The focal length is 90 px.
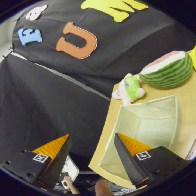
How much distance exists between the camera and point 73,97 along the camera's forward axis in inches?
32.86

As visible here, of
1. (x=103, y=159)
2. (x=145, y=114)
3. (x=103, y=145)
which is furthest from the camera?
(x=103, y=145)

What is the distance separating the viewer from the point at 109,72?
69.7 cm

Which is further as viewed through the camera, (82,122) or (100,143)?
(82,122)

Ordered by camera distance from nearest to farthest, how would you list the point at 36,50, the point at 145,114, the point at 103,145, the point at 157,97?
the point at 145,114, the point at 157,97, the point at 103,145, the point at 36,50

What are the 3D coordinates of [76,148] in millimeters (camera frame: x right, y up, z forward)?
(-198, -570, 693)

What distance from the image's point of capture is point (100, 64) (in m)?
0.654

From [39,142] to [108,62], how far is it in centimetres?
96.5

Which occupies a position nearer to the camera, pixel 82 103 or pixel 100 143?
pixel 100 143

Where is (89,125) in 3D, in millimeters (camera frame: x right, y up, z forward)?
(-77, -319, 843)

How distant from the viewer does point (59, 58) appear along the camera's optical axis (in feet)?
2.230

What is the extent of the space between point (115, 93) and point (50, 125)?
62.8 centimetres

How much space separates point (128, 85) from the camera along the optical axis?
43.0 cm

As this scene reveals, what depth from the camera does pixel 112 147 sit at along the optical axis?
231 millimetres

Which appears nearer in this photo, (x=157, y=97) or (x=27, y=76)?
(x=157, y=97)

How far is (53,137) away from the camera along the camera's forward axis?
25.02 inches

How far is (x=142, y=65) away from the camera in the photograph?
0.532 metres

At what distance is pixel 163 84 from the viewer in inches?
11.84

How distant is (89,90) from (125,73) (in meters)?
0.467

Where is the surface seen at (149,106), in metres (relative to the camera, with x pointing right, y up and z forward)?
(0.159, -0.029, 0.234)

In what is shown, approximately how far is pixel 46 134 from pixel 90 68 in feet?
2.570

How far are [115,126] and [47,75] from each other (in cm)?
83.9

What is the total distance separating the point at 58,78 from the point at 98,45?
54.8 centimetres
